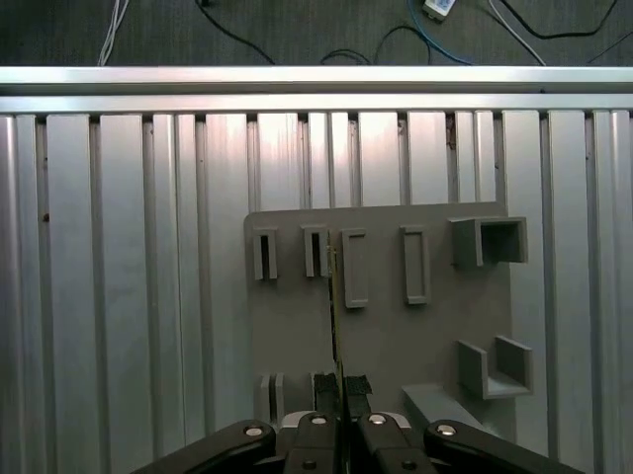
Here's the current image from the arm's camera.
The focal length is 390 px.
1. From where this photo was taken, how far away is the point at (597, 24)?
48 inches or so.
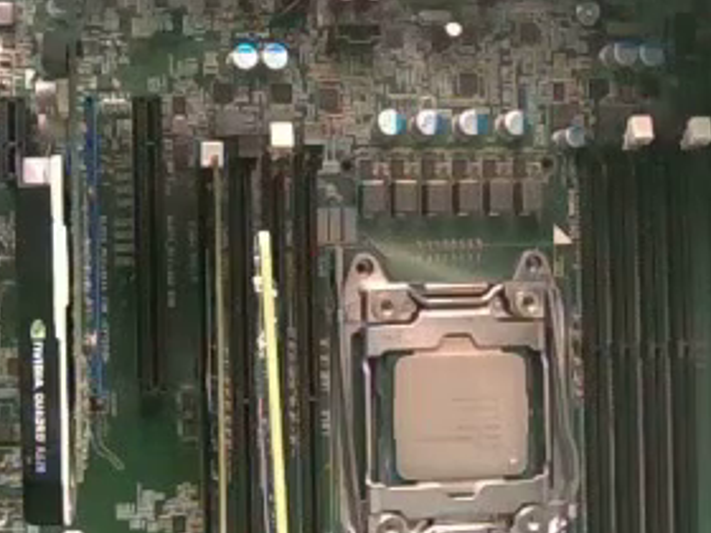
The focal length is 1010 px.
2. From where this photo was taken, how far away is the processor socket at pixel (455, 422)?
13 inches or so.
